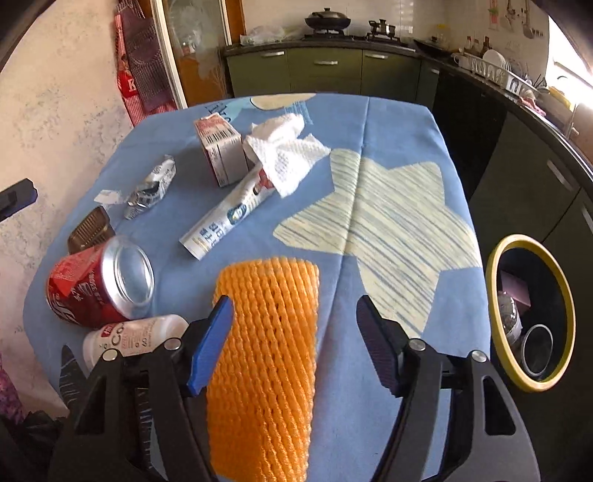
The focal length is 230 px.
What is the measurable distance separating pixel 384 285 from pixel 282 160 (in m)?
0.140

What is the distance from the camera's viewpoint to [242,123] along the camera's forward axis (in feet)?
1.085

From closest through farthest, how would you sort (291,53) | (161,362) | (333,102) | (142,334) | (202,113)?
1. (161,362)
2. (142,334)
3. (333,102)
4. (202,113)
5. (291,53)

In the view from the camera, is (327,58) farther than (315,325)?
Yes

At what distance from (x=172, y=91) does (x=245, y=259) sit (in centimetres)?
102.1

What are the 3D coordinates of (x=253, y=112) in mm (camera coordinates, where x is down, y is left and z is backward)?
(-221, 70, -339)

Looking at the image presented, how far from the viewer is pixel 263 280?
0.435 feet

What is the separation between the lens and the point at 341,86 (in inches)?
47.07

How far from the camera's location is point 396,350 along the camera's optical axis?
0.228 ft

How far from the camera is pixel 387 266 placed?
163mm

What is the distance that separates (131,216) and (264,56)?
1419 mm

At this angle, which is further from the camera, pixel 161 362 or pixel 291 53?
pixel 291 53

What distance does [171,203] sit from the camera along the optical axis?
22.9 cm

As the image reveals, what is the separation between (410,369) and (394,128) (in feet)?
1.088

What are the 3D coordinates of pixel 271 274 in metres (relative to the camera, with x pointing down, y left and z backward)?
(0.019, 0.014, -0.135)

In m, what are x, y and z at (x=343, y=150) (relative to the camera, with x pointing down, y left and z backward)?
(-0.112, -0.060, -0.258)

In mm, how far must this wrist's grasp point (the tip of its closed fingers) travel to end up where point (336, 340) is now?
37

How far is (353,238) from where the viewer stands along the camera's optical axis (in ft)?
0.591

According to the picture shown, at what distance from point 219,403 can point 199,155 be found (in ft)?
0.973

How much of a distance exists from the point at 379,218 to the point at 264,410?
172 millimetres

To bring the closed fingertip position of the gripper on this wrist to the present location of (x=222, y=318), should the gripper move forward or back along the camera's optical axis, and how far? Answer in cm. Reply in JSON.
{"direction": "back", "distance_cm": 3.0}

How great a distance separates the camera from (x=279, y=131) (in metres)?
0.205

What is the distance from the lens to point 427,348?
67mm

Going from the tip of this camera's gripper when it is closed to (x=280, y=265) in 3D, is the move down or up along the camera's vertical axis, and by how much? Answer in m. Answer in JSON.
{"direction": "up", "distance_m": 0.022}

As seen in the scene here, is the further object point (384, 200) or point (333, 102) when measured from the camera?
point (333, 102)

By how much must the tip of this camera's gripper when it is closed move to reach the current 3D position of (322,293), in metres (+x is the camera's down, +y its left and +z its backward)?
(-0.001, -0.019, -0.025)

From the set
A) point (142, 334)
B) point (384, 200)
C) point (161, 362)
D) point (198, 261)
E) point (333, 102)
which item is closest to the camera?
point (161, 362)
